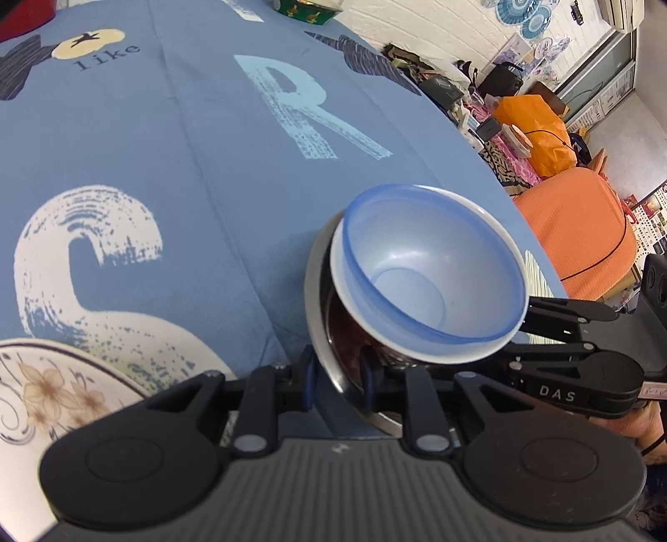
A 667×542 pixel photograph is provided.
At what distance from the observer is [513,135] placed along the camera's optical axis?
87.7 cm

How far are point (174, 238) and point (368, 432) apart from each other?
0.16m

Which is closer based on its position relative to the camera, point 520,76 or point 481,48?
point 481,48

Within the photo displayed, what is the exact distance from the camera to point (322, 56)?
391mm

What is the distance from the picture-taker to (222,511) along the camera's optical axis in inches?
1.54

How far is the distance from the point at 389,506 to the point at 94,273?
0.17 meters

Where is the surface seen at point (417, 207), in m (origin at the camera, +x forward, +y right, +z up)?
(0.164, 0.040, 0.038)

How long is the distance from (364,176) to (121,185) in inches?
8.01

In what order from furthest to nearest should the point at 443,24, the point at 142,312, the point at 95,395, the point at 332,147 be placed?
the point at 443,24 → the point at 332,147 → the point at 142,312 → the point at 95,395

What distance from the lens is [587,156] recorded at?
6.752 ft

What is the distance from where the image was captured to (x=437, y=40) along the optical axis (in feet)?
2.73

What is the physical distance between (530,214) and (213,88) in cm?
83.4

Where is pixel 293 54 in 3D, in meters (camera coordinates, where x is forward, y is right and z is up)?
(0.353, -0.072, 0.315)

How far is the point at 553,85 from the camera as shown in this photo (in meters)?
1.40

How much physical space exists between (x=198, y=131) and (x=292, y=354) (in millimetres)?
186

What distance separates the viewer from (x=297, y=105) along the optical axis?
284mm

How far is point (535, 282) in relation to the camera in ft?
1.17

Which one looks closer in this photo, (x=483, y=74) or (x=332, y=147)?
(x=332, y=147)

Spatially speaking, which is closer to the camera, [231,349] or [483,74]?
[231,349]

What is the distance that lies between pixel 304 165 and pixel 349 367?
0.589 ft

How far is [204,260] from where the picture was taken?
0.17 m

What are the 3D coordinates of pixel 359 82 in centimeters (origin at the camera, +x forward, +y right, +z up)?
(38.8, 2.3, 28.2)

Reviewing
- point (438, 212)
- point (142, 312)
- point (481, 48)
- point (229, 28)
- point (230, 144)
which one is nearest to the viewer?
point (142, 312)
